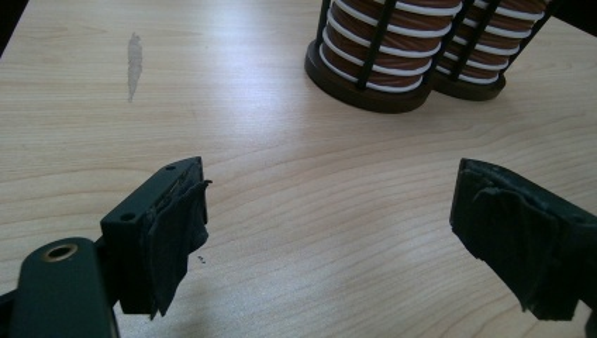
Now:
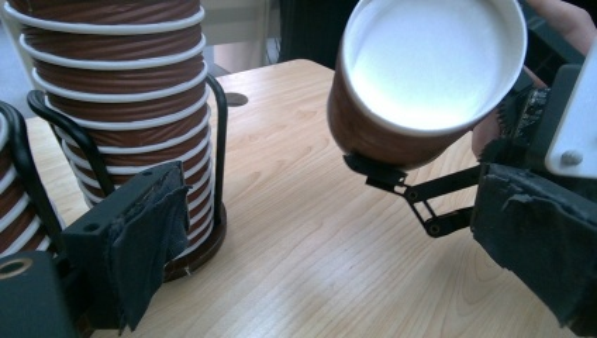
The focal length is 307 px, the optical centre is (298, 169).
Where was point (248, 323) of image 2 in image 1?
[539, 145]
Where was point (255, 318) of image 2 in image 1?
[544, 145]
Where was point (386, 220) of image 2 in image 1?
out of view
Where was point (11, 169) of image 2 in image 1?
out of view
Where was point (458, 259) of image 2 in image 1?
out of view
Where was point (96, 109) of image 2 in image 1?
out of view
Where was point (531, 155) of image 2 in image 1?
out of view
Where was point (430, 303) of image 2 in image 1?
out of view
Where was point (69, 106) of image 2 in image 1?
out of view
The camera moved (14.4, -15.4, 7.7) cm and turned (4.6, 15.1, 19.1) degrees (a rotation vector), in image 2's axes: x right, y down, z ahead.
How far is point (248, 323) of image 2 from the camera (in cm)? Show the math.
Same point in image 1: (539, 145)
Lens distortion: small
With the camera's turn undone = (539, 145) rotated by (-4.6, -15.1, -19.1) degrees = (415, 117)
Parallax in y = 117 - 323 = -206 px
Pixels from centre = 117 - 169 = -52 px
Depth = (focal length * move down - pixels from centre * move ahead) / parallax = (307 * (-15.4) - (-52) * 7.7) / (-206) = (-4727.8 - (-400.4)) / (-206) = -4327.4 / (-206) = 21.0 cm
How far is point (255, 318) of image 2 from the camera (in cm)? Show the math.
Same point in image 1: (544, 145)
Lens distortion: small
With the camera's turn undone = (544, 145) rotated by (-4.6, -15.1, -19.1) degrees = (418, 116)
Parallax in y = 116 - 318 = -202 px
Pixels from centre = 116 - 169 = -53 px
Depth = (focal length * move down - pixels from centre * move ahead) / parallax = (307 * (-15.4) - (-53) * 7.7) / (-202) = (-4727.8 - (-408.1)) / (-202) = -4319.7 / (-202) = 21.4 cm
